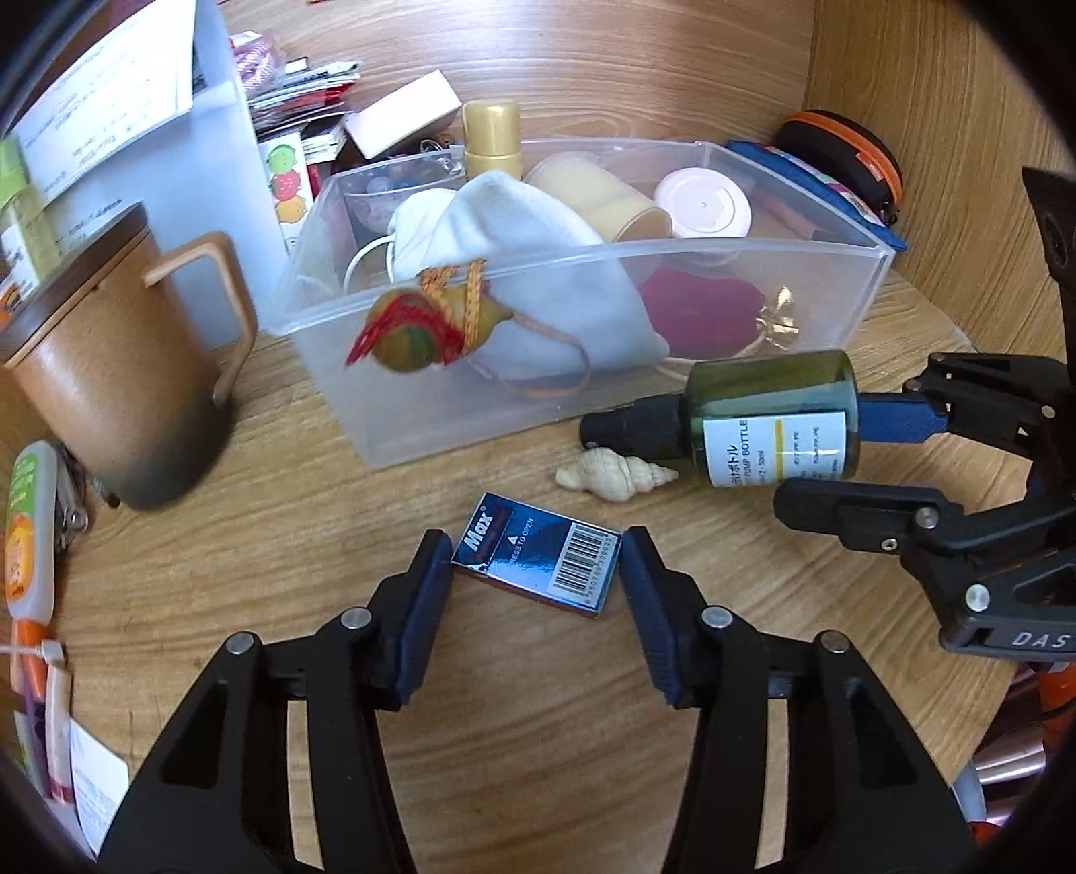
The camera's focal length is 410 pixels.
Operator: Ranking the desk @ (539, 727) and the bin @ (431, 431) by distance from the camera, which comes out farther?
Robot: The bin is further.
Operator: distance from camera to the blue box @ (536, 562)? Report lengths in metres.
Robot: Roughly 0.118 metres.
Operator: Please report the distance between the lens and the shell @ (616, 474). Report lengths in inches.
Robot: The shell @ (616, 474) sits about 5.3 inches away.
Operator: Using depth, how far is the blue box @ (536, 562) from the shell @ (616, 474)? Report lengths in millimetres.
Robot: Estimated: 40 millimetres.
